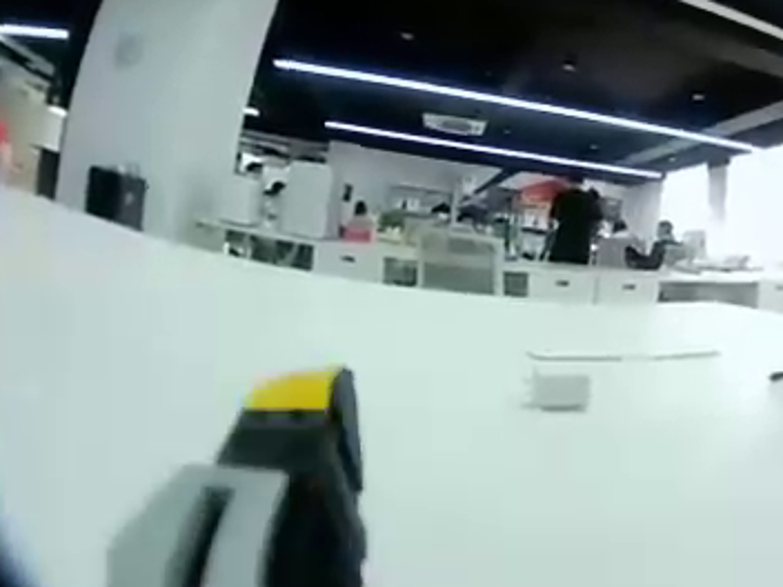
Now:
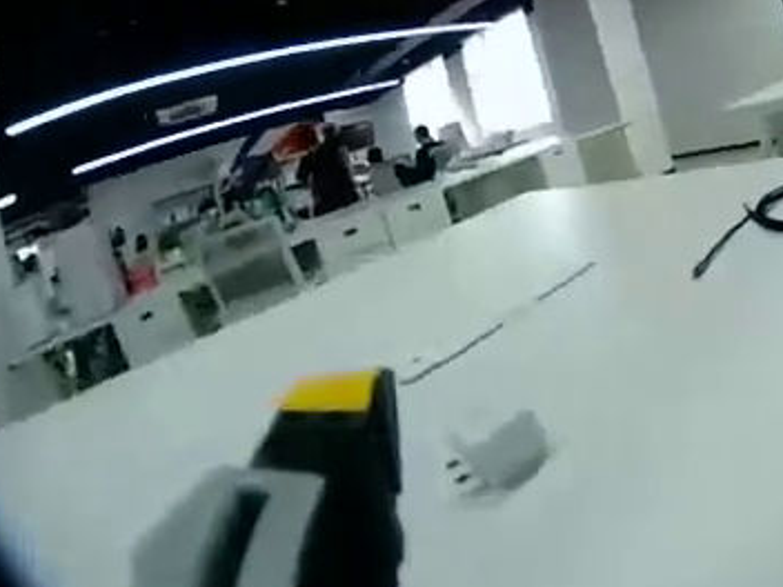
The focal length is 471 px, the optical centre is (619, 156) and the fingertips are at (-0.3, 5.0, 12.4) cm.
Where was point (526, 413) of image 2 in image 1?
[583, 378]
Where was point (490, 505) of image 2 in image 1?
[529, 412]
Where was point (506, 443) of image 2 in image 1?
[561, 386]
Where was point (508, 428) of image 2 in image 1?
[567, 378]
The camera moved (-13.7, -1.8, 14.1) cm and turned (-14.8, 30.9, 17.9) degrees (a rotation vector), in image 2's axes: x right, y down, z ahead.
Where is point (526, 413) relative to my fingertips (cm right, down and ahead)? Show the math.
Same point in image 1: (583, 378)
Lens distortion: too large to triangulate
Estimated depth ≈ 24.9 cm
Right of the camera ≈ -5.6 cm
Down from the camera ≈ 15.5 cm
Offset = (right, down, depth) - fingertips = (-5.6, 15.5, 24.9) - (-0.3, 5.0, 12.4) = (-5.3, 10.5, 12.5) cm
Would the fingertips close on that exact spot? no
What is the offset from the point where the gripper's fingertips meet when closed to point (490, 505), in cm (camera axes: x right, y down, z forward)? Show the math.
Same point in image 1: (529, 412)
Lens distortion: too large to triangulate
Estimated depth ≈ 20.6 cm
Right of the camera ≈ -7.3 cm
Down from the camera ≈ 19.9 cm
Offset = (right, down, depth) - fingertips = (-7.3, 19.9, 20.6) - (-0.3, 5.0, 12.4) = (-7.0, 14.9, 8.2) cm
Would the fingertips close on that exact spot? no
